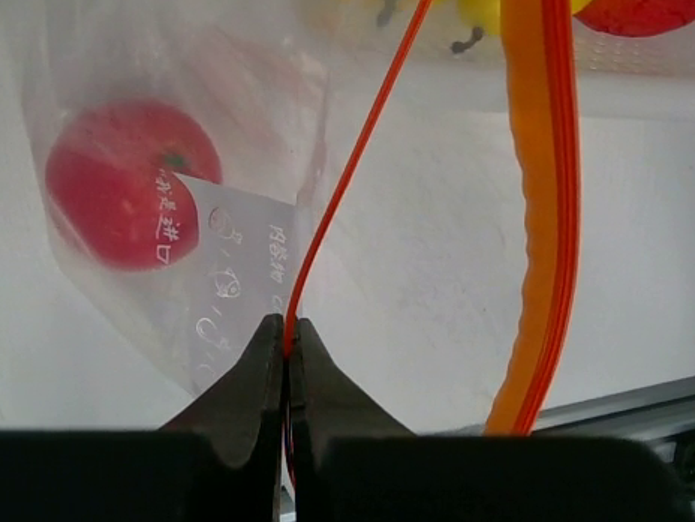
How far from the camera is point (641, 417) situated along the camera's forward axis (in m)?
0.47

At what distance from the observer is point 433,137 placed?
1.120ft

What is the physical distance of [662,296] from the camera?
0.43 m

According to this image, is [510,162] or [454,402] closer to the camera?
[510,162]

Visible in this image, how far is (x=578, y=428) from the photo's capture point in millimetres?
463

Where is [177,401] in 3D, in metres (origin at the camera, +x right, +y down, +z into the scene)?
(-0.108, 0.089, 0.363)

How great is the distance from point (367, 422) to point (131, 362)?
0.30 metres

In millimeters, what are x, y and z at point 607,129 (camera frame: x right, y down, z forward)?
(159, -81, 369)

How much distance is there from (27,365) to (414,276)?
0.24m

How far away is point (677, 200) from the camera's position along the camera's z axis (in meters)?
0.40

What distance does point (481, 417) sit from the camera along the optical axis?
1.423 ft

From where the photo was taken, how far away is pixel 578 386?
0.45 meters

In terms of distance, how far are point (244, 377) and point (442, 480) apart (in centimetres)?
7.2

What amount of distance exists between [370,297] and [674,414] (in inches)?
11.25

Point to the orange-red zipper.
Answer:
[334,198]

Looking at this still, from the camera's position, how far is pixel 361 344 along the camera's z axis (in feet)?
1.26

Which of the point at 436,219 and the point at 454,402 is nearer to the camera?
the point at 436,219

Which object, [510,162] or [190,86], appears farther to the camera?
[510,162]
